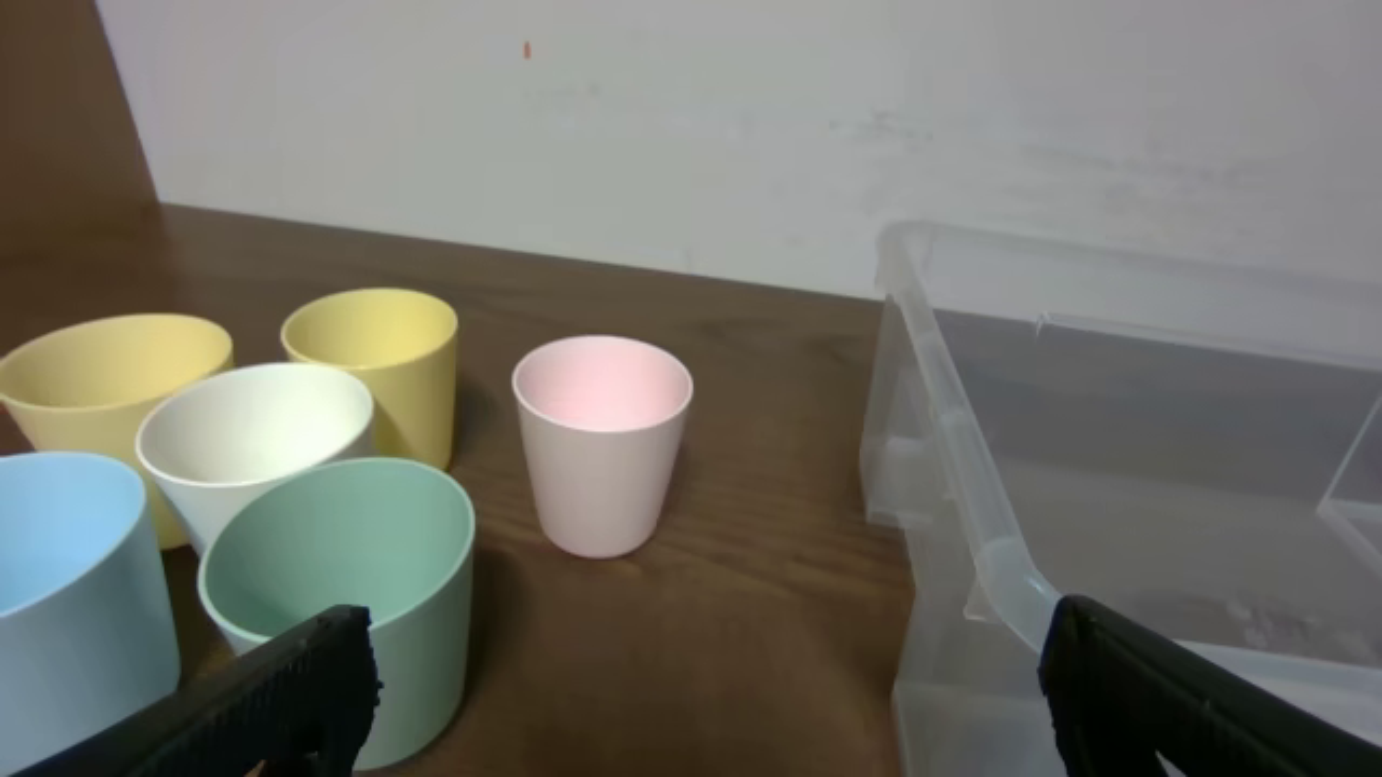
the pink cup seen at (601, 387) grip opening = 6.6 cm
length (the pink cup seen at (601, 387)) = 10.2 cm
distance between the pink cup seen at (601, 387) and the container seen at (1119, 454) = 31.4 cm
